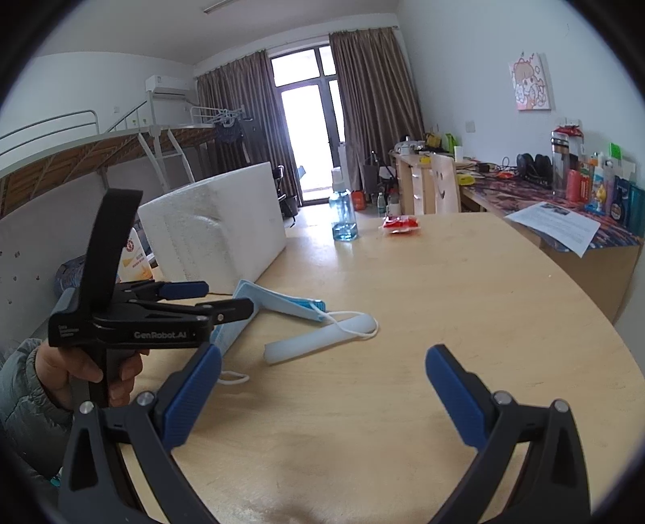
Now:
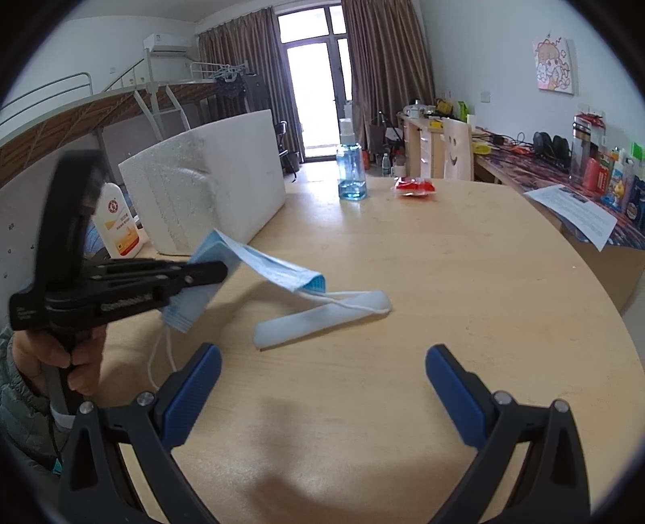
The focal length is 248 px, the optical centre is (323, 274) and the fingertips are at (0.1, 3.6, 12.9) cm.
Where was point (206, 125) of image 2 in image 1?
[217, 177]
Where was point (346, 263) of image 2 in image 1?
[340, 295]
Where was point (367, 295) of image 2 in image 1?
[358, 320]
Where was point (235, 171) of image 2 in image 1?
[243, 219]
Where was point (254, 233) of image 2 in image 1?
[260, 273]
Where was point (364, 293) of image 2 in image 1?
[356, 318]
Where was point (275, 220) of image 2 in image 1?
[277, 262]
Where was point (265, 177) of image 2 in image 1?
[268, 224]
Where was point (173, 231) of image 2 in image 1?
[188, 271]
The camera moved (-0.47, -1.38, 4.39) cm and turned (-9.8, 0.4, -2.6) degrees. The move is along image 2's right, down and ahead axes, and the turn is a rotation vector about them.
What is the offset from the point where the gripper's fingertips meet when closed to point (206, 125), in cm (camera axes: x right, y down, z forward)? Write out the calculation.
Same point in image 1: (217, 177)
Lens distortion: too large to triangulate
Estimated depth: about 19.7 cm
Right of the camera: about -11.9 cm
Down from the camera: about -15.1 cm
Offset = (right, down, depth) - fingertips = (-11.9, -15.1, 19.7) - (0.1, 3.6, 12.9) = (-12.0, -18.7, 6.8) cm
Between the fingers? no
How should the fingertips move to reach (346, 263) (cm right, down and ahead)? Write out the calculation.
Same point in image 1: (340, 295)
Lens distortion: too large to triangulate
Estimated depth: about 25.0 cm
Right of the camera = (x - centre x) * depth / focal length = (346 - 323) * 25.0 / 248 = 2.3 cm
Down from the camera = (y - centre y) * depth / focal length = (263 - 274) * 25.0 / 248 = -1.1 cm
Offset = (right, down, depth) - fingertips = (2.3, -1.1, 25.0) - (0.1, 3.6, 12.9) = (2.2, -4.7, 12.1) cm
Between the fingers? no
